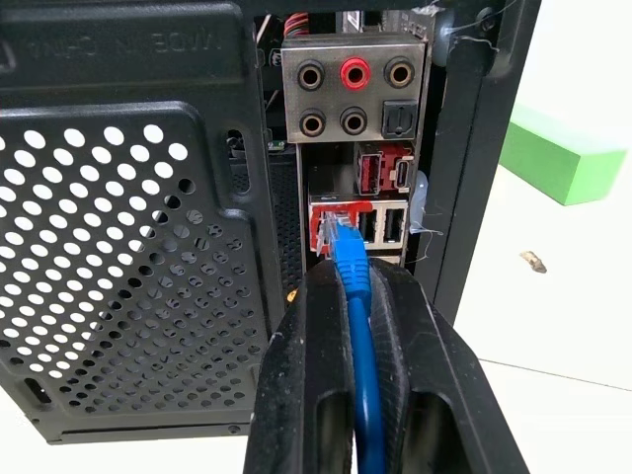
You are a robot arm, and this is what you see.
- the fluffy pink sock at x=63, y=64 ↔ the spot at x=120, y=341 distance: no fluffy pink sock in this image
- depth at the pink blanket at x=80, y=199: not visible
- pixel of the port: x=323, y=213
